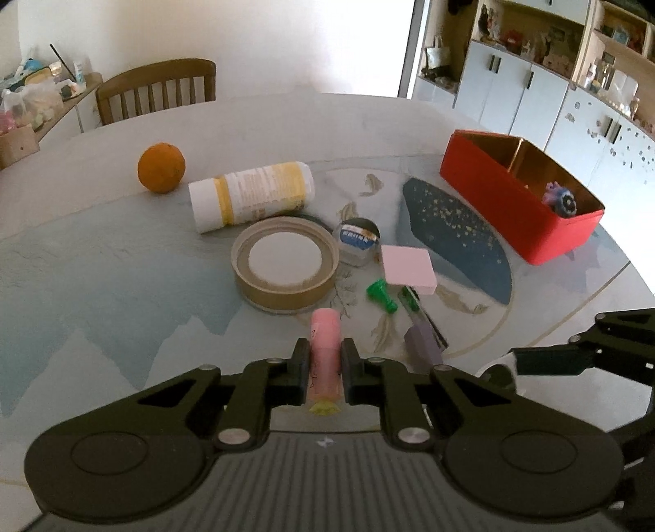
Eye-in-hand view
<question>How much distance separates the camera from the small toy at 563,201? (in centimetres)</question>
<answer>28.5 centimetres.</answer>
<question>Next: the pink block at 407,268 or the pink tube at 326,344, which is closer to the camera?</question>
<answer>The pink tube.</answer>
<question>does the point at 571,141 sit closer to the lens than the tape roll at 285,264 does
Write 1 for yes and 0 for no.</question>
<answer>0</answer>
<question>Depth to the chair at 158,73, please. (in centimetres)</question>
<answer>78.6 centimetres.</answer>
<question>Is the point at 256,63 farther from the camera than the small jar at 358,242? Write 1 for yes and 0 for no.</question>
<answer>1</answer>
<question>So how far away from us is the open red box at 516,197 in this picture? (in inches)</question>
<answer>10.4 inches.</answer>
